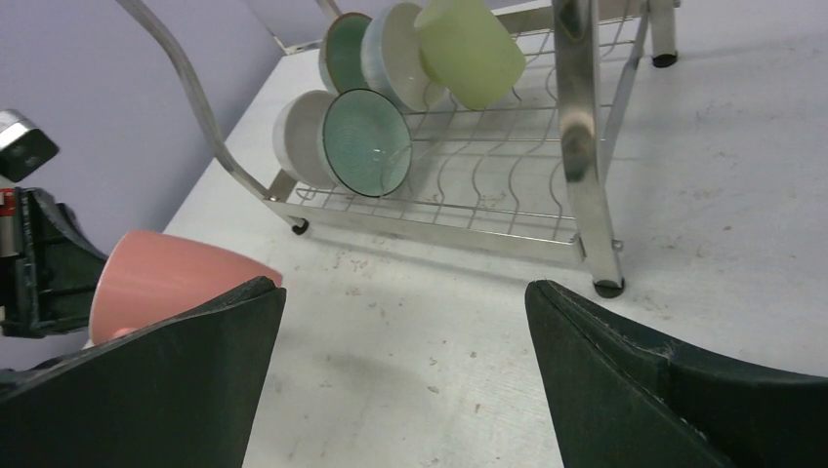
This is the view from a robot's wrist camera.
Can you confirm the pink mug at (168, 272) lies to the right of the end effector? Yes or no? no
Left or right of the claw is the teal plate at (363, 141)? left
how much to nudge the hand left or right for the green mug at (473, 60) 6.4 centimeters to the right
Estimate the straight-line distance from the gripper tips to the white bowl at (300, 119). 35.2 centimeters
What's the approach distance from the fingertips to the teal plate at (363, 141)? 28.3 centimeters
